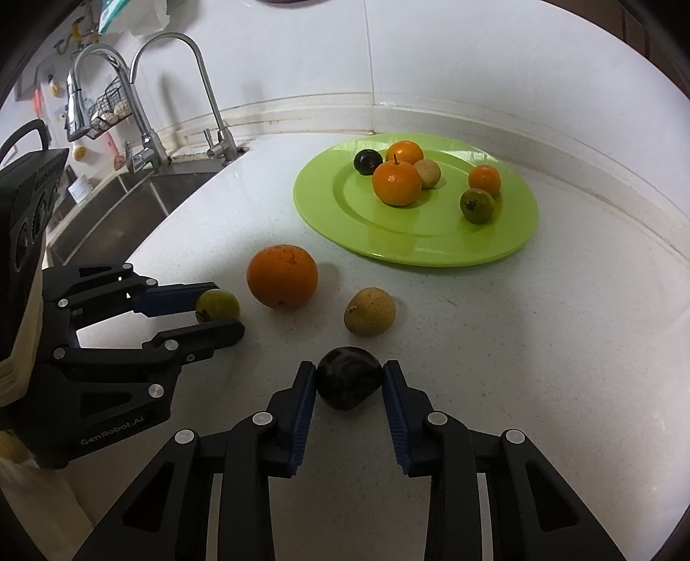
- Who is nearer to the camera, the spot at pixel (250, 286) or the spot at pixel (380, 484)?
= spot at pixel (380, 484)
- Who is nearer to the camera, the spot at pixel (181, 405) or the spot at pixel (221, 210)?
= spot at pixel (181, 405)
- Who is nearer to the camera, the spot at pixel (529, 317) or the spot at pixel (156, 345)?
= spot at pixel (156, 345)
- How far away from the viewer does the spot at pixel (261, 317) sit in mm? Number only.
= 163
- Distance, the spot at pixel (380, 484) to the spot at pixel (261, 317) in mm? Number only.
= 120
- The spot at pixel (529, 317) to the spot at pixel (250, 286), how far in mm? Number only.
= 173
